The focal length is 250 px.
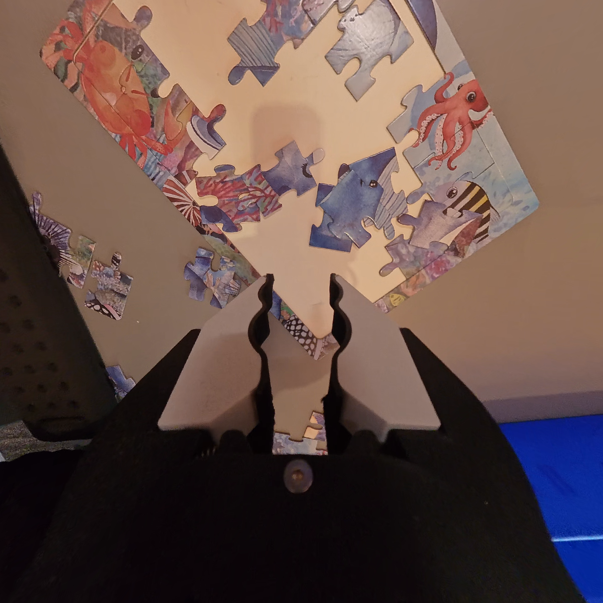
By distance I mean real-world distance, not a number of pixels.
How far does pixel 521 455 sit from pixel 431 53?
315 millimetres

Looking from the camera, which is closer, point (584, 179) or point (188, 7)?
point (188, 7)

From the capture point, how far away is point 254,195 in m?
0.19

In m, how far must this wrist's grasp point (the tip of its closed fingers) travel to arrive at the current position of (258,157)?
0.10

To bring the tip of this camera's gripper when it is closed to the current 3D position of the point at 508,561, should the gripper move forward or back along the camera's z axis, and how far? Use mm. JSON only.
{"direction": "back", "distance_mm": 113}

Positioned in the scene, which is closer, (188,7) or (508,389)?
(188,7)

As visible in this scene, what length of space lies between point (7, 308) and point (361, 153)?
1.027ft

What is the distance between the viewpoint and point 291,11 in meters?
0.16

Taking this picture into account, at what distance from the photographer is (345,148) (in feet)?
0.60

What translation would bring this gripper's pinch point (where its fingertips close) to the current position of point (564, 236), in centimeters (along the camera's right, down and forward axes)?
(20.5, -3.6, 4.5)

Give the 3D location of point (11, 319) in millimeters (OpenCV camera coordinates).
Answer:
(-246, 16, 215)

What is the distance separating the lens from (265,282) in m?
0.12

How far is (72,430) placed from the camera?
25.6 centimetres

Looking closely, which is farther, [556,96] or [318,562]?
[556,96]

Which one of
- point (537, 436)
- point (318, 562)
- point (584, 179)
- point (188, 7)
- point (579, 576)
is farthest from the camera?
point (579, 576)

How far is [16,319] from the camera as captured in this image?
8.45 inches

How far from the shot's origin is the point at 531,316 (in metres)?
0.22

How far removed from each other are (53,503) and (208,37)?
402 millimetres

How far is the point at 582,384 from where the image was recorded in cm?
23.8

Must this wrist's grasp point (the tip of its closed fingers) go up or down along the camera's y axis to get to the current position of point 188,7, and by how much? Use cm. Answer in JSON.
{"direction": "up", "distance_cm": 17.3}

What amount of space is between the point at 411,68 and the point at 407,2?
33 mm

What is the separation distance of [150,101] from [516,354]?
1.184 feet

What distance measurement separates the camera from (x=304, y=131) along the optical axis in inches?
7.15

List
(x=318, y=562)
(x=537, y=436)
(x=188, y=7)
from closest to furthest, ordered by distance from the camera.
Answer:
(x=318, y=562) → (x=188, y=7) → (x=537, y=436)

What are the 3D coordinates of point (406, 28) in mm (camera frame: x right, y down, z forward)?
(67, -173, 161)

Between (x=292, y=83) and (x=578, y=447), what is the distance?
0.37m

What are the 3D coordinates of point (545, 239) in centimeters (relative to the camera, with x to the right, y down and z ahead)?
(19.1, -4.8, 19.9)
